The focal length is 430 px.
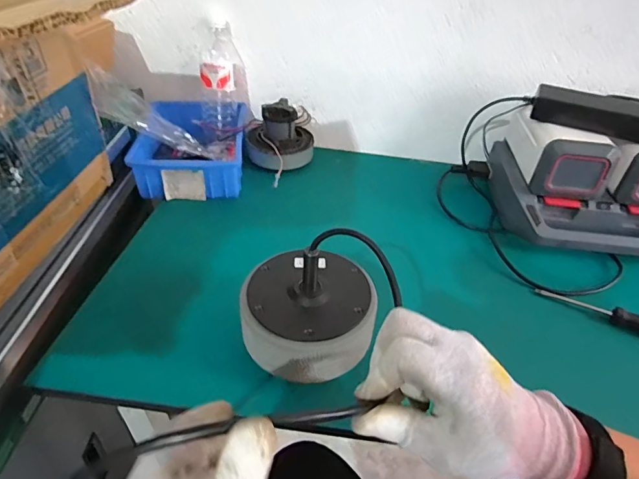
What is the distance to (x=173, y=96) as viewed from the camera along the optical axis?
0.89 meters

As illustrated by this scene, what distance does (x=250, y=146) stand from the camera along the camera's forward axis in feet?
2.72

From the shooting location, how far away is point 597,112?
0.63m

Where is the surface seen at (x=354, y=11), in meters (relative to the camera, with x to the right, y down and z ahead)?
(0.063, -0.403, 0.764)

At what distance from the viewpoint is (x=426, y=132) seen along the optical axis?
2.849ft

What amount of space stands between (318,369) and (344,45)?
61.5 centimetres

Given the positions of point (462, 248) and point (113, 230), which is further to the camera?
point (113, 230)

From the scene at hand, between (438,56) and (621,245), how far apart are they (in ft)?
1.45

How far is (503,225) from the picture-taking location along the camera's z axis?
714mm

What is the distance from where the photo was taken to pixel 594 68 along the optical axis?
2.468ft

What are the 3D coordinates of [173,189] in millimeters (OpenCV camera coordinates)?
(-242, -83, 736)

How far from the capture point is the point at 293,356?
42.7 cm

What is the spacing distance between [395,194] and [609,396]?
0.44 meters

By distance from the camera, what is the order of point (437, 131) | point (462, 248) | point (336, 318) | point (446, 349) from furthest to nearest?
point (437, 131) → point (462, 248) → point (336, 318) → point (446, 349)

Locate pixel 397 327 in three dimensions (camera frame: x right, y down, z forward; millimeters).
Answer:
(51, 56, 275)

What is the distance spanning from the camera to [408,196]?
0.77 meters

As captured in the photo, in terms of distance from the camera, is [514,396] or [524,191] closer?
[514,396]

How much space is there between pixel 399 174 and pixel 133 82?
556 millimetres

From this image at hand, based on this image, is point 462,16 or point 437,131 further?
point 437,131

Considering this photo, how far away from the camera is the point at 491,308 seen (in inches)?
23.75

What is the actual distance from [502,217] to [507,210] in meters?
0.02

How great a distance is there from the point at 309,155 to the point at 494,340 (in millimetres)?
480

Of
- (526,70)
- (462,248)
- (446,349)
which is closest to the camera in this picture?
(446,349)
